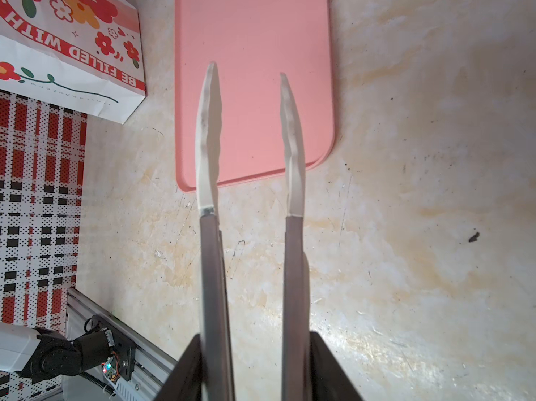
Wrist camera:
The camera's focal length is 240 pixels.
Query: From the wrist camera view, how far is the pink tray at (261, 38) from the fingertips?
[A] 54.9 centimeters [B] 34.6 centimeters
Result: B
